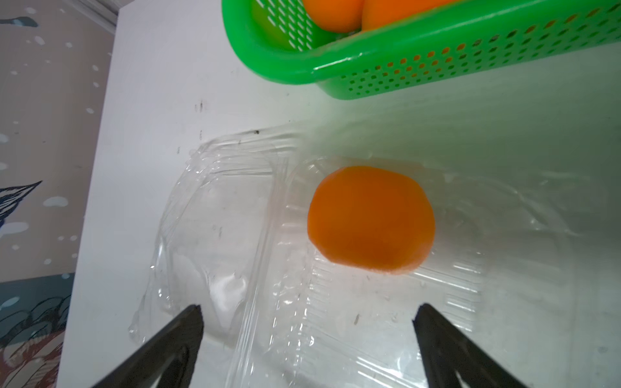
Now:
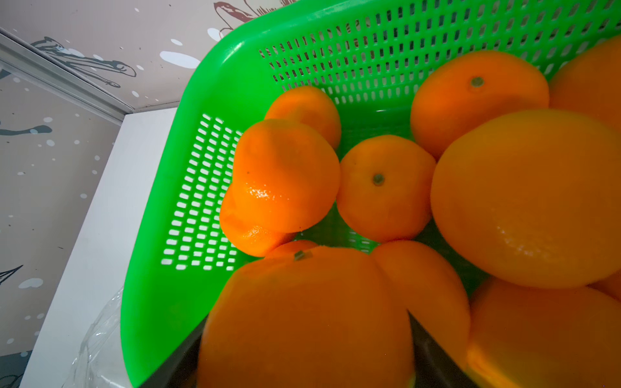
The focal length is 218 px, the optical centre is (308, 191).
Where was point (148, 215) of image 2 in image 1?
out of view
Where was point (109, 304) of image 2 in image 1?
[158, 181]
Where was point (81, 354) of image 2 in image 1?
[138, 237]
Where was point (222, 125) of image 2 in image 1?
out of view
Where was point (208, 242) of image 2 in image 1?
[290, 11]
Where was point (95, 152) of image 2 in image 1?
[93, 60]
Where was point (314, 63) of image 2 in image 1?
out of view
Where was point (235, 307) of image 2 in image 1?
moved
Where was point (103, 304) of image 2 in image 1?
[151, 185]
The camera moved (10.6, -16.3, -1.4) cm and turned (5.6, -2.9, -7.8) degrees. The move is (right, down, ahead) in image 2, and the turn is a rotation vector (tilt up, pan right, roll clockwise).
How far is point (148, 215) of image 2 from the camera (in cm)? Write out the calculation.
Same point in image 1: out of view, so can't triangulate
Estimated depth ≈ 17.2 cm
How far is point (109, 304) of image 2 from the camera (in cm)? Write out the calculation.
Same point in image 1: (158, 181)
Lens distortion: small, but non-square pixels can throw off triangulation
Estimated depth ≈ 31.6 cm
